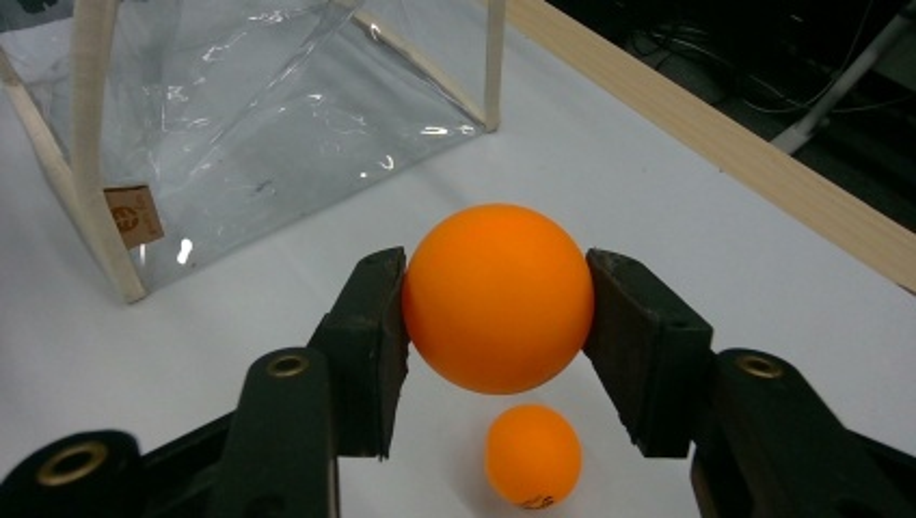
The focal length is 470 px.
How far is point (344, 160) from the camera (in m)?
0.30
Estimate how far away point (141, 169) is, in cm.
28.1
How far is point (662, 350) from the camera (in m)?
0.07
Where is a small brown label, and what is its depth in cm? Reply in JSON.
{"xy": [132, 206], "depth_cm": 21.6}
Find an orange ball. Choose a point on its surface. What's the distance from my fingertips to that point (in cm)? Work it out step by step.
Where the fingertips would meet: at (494, 285), depth ≈ 11.2 cm
Orange ball: at (532, 441), depth ≈ 17.9 cm
Ahead = object depth - fingertip depth = 17.9 - 11.2 = 6.7 cm
Right of the fingertips ≈ 2.0 cm
Down from the fingertips ≈ 6.3 cm
Total distance = √(ahead² + right² + down²) = √(6.7² + 2.0² + 6.3²) = 9.4 cm
